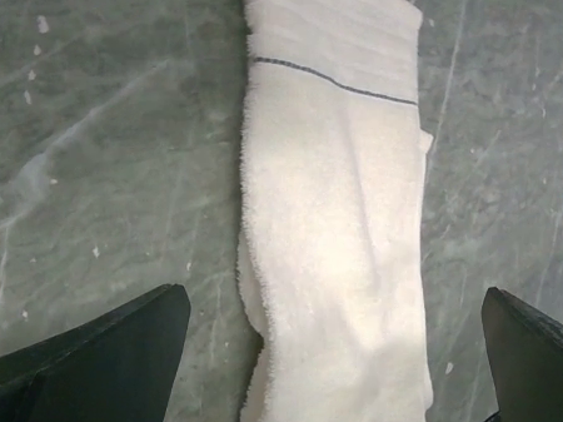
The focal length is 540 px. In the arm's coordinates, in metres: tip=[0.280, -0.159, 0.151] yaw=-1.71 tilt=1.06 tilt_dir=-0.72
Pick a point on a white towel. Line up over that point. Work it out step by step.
White towel: at (335, 143)
Spot straight below the gripper: (125, 251)
Offset right in the image ~ 0.104 m
Offset up in the image ~ 0.056 m
Image right, in the arm's axes = (cos(yaw), sin(yaw)) = (cos(-1.71), sin(-1.71)) = (-0.139, -0.990)
Image up, in the arm's axes = (-sin(yaw), cos(yaw)) = (0.990, -0.139)
Move = offset right * image right + offset up * image up = 0.104 * (-0.139, -0.990) + 0.056 * (0.990, -0.139) = (0.041, -0.111) m
Goal = tip + move = (0.280, -0.159) + (0.041, -0.111) = (0.321, -0.270) m
Distance to move = sqrt(0.041**2 + (-0.111)**2) = 0.118 m
Already lined up (within 0.02 m)? 0.118 >= 0.02, so no
